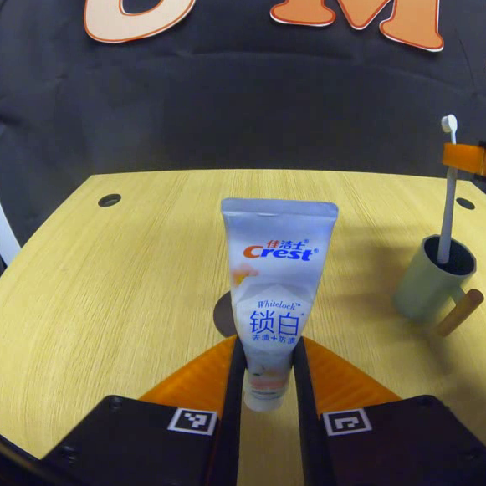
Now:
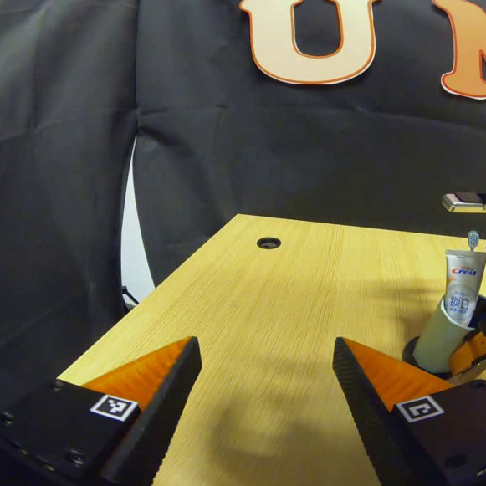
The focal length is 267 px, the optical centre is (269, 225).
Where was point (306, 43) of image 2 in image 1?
[132, 3]
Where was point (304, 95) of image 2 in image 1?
[131, 51]
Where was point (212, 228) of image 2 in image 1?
[64, 196]
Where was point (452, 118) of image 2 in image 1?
[286, 48]
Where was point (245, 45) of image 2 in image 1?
[81, 18]
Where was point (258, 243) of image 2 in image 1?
[99, 203]
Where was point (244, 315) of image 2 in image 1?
[72, 278]
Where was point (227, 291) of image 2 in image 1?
[62, 257]
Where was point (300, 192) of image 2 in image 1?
[137, 146]
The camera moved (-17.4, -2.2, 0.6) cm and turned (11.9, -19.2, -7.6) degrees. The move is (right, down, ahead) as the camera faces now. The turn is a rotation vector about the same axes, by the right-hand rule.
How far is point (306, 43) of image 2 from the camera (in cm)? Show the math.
Match in image 1: (132, 3)
Lens distortion: too large to triangulate
Depth ≈ 45.9 cm
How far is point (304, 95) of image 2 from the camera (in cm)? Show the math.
Match in image 1: (131, 51)
Lens distortion: too large to triangulate
Depth ≈ 54.3 cm
